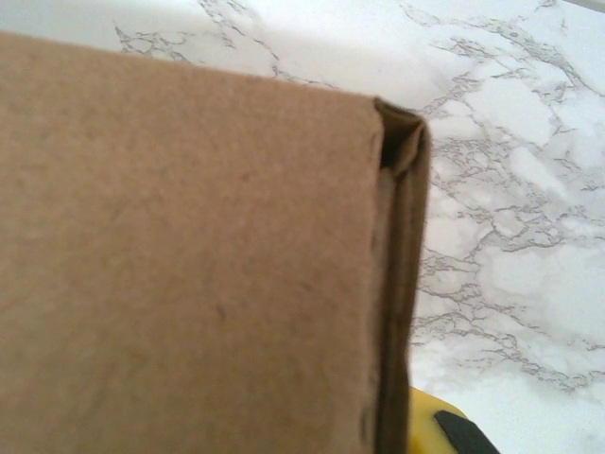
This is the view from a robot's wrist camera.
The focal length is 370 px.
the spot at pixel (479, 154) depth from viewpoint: 8.7in
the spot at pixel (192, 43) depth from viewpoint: 8.5in
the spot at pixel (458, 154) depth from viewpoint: 8.7in
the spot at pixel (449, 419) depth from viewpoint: 2.4in
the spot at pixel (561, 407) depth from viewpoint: 7.4in
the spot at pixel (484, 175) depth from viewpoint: 8.6in
